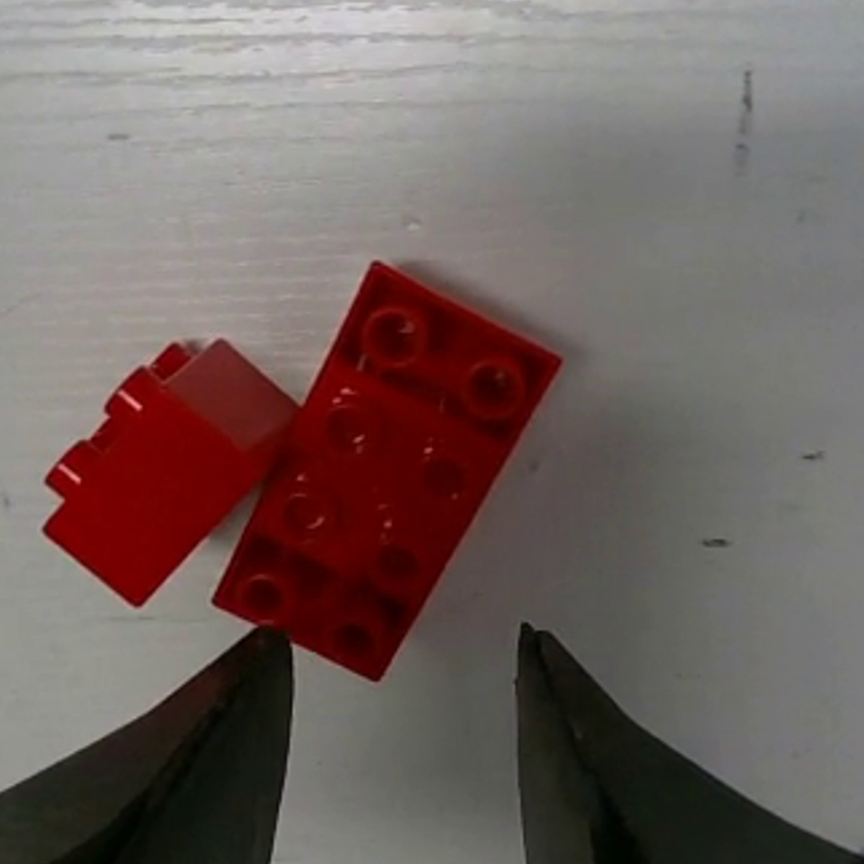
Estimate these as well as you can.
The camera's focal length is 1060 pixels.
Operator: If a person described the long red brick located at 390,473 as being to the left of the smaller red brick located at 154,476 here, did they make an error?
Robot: yes
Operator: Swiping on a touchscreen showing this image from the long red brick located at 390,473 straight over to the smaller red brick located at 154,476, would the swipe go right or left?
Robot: left
